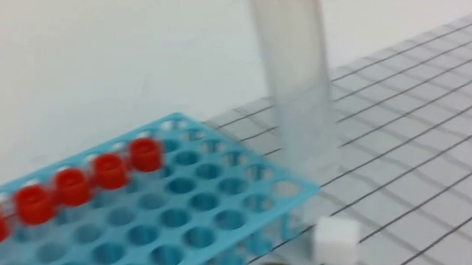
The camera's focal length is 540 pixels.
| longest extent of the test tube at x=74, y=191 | 1.5 inches. |
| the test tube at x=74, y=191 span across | 0.9 inches. |
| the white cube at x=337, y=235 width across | 1.4 inches. |
